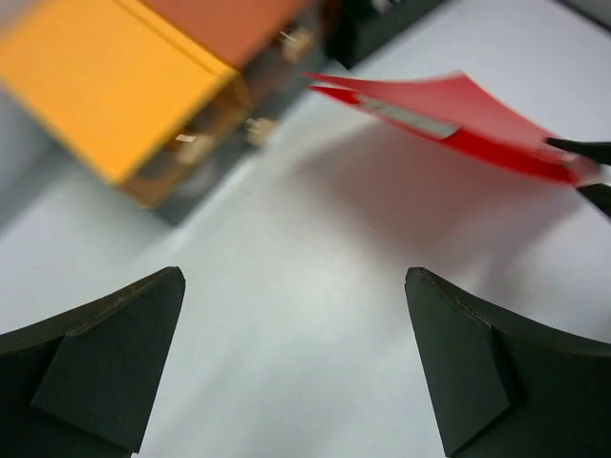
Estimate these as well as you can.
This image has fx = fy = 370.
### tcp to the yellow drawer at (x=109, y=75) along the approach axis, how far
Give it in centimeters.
Around 28.3 centimeters forward.

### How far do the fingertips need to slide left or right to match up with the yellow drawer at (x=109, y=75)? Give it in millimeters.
Looks like 202 millimeters left.

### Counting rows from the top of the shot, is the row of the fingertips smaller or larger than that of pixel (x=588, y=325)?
The row number is smaller for the fingertips.

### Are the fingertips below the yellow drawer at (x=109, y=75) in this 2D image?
Yes.

